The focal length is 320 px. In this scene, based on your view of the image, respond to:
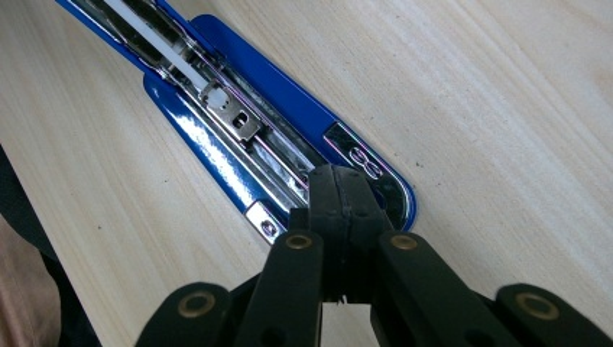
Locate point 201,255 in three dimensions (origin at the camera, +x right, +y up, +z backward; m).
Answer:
(-0.047, -0.037, -0.142)

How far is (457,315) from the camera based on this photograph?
5.0cm

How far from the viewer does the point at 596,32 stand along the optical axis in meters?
0.12

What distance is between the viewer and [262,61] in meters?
0.14

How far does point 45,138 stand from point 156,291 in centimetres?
10.2

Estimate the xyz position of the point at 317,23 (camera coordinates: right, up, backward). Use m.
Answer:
(0.005, 0.069, -0.145)

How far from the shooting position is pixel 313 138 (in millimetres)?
131

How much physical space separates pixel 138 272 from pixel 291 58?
0.12 m

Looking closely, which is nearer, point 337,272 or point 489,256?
point 337,272

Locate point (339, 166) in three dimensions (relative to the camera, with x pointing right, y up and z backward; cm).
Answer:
(1.1, 0.2, -10.6)

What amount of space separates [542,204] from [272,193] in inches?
4.13

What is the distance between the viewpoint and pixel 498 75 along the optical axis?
129mm

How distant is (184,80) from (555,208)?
158 mm

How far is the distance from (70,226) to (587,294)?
22.6 cm

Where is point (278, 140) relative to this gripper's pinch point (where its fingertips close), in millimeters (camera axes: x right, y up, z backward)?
(-20, 20, -17)

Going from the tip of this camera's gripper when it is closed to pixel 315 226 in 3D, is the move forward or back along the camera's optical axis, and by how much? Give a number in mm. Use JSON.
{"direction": "back", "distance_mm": 36}

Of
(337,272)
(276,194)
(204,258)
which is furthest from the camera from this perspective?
(204,258)

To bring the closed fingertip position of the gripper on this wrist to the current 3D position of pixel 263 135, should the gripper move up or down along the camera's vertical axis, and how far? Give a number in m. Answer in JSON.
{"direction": "up", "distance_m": 0.022}

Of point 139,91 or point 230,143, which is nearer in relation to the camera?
point 230,143

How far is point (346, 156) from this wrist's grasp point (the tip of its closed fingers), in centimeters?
1.8

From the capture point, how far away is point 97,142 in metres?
0.16

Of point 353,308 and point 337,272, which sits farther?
point 353,308

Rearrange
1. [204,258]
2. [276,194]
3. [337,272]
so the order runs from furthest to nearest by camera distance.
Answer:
[204,258] > [276,194] > [337,272]

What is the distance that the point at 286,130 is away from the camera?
0.426 ft

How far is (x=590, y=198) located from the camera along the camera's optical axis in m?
0.12

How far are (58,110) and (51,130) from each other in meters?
0.01

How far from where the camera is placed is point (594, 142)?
0.12 metres
